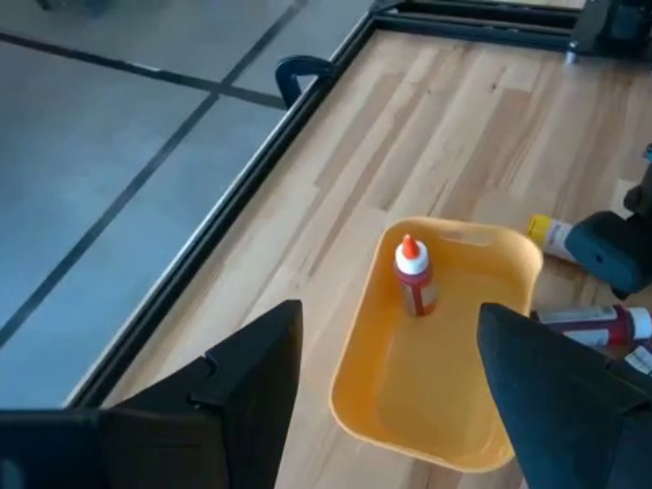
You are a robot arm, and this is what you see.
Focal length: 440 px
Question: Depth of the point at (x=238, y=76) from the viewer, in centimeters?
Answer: 223.2 centimeters

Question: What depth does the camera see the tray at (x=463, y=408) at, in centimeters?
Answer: 38.7 centimeters

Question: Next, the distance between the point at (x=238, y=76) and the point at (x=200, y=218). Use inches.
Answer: 34.3 inches

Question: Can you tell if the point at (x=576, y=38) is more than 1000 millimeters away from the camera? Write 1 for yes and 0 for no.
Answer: 0

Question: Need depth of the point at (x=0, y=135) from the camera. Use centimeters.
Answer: 247.7 centimeters

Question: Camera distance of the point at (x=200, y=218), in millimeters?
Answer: 1766 millimeters

